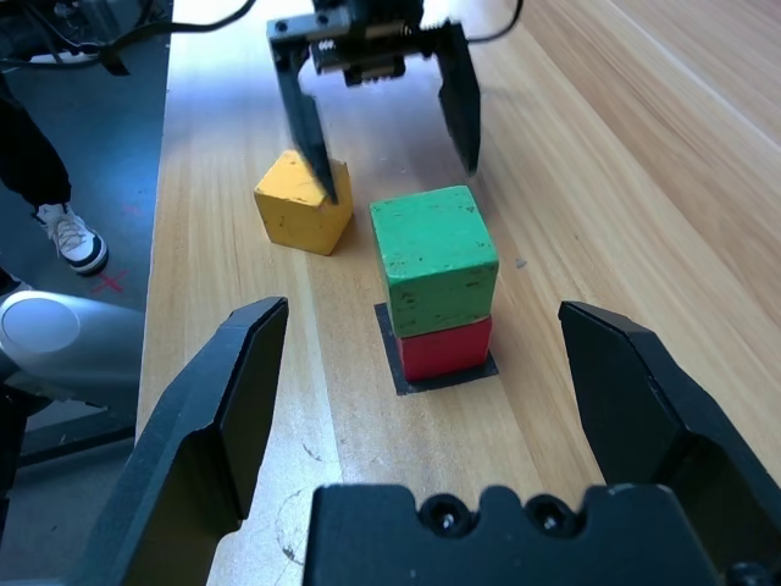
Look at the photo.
[request] Is the width of the green block seen at x=435, y=244 too great for fingers that open to 20 mm?
A) Yes
B) No
[reply] A
[request] To get to the red block seen at x=441, y=353, what vertical direction in the photo does the green block seen at x=435, y=244 need to move in?
A) up
B) down
[reply] B
